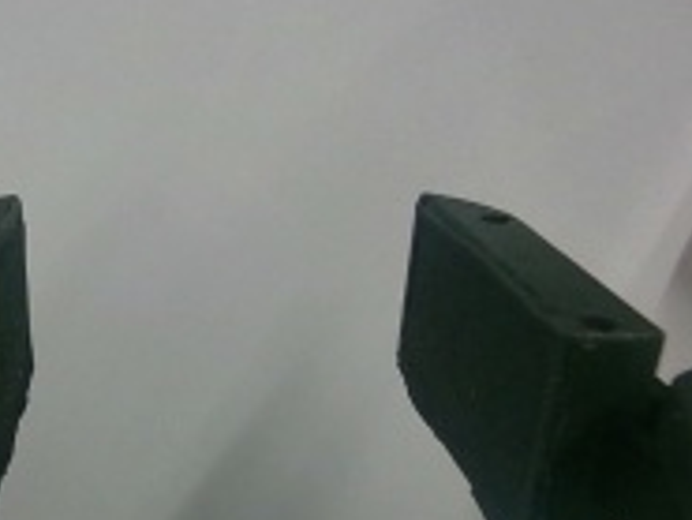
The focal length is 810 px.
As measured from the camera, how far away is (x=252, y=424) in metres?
0.148

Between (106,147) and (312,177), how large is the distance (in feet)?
0.159

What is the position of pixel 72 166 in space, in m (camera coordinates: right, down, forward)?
(-0.063, -0.022, 0.181)

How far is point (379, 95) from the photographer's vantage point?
0.683ft

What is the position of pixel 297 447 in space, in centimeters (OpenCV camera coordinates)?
(-0.9, 3.4, 14.7)

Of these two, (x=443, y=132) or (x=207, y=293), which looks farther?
(x=443, y=132)

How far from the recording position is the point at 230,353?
0.514 ft

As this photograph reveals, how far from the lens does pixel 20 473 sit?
135 millimetres

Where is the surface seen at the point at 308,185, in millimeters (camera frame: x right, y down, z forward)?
(-9, -17, 187)

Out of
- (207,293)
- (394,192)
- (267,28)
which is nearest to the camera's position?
(207,293)

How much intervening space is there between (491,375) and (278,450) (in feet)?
0.211

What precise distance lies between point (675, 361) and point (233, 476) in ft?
0.291

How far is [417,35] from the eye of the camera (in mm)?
224

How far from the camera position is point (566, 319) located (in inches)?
3.25

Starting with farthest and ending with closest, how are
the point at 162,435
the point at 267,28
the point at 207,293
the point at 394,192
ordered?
1. the point at 267,28
2. the point at 394,192
3. the point at 207,293
4. the point at 162,435

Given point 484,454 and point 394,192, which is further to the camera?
point 394,192

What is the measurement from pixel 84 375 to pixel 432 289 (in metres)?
0.077

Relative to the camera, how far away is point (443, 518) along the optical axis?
14.3 centimetres

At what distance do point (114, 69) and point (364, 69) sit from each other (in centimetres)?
6.4

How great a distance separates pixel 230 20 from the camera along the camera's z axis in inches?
8.64

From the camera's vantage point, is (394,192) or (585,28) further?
(585,28)

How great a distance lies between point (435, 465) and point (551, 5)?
0.143 meters

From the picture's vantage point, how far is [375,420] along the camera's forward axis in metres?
0.153
